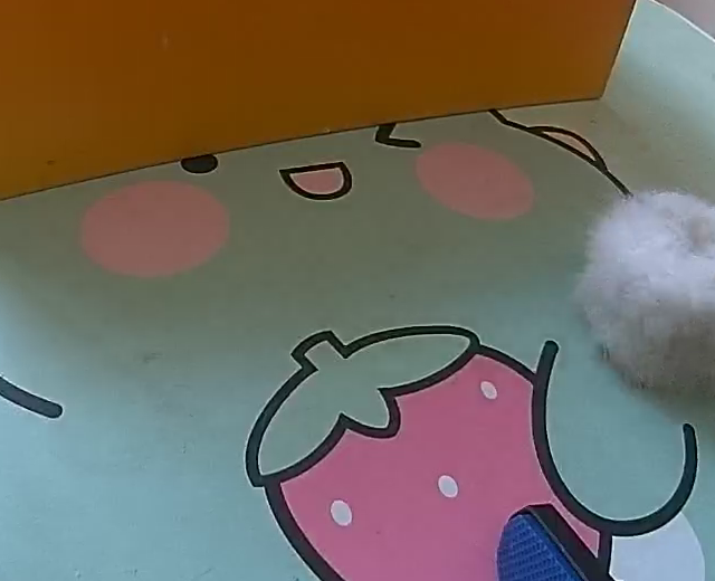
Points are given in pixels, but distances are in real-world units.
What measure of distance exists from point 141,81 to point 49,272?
0.052 meters

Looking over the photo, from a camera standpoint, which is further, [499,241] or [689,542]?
[499,241]

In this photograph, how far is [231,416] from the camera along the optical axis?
135 mm

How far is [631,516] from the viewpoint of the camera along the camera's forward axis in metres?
0.137

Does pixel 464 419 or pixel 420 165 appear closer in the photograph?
pixel 464 419

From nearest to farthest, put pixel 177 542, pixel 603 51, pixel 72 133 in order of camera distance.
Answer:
pixel 177 542 < pixel 72 133 < pixel 603 51

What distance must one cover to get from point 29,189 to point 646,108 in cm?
23.7

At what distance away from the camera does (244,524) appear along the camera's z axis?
0.120 metres

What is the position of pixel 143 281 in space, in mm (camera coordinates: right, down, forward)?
(-49, -2, 155)

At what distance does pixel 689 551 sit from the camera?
0.133 m

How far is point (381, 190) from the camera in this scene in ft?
0.624

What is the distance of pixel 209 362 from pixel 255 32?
3.27 inches

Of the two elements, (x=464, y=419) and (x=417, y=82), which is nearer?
(x=464, y=419)

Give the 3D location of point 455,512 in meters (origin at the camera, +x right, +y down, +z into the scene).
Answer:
(0.020, 0.042, 0.130)

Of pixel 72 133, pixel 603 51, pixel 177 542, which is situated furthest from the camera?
pixel 603 51

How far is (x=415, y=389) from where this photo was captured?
0.149 m

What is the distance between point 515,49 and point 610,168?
5.2 centimetres

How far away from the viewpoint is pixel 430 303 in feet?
0.545

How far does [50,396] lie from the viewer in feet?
0.425

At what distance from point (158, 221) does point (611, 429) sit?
0.396 ft

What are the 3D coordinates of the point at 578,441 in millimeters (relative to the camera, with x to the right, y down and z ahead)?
(50, 32, 148)

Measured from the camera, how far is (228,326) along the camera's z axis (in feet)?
0.494

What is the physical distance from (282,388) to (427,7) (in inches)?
4.47
